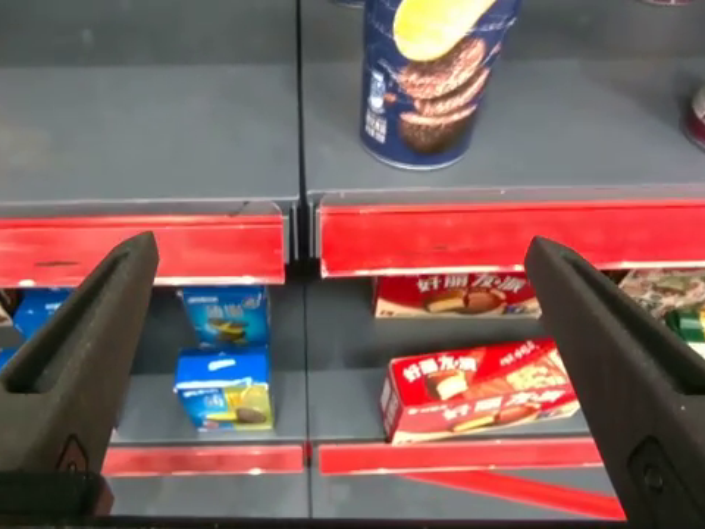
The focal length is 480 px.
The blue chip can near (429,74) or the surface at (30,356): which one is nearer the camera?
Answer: the surface at (30,356)
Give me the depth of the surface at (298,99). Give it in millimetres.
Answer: 324 millimetres
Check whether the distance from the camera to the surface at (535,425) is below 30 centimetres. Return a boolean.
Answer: false
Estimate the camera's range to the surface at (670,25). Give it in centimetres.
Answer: 39.8 centimetres
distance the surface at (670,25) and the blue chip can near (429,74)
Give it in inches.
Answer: 11.0 inches
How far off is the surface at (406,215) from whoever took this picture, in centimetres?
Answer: 27.1 centimetres
